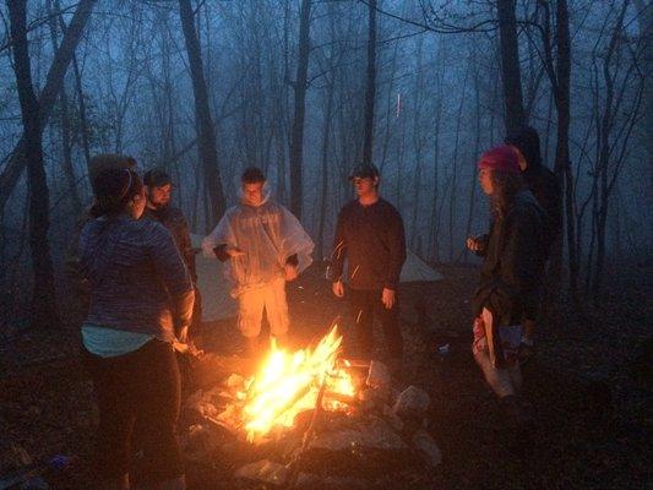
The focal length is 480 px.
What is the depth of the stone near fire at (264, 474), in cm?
337.9
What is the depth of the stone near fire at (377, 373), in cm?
454.7
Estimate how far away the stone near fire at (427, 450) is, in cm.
362.9
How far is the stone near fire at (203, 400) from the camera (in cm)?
454.3
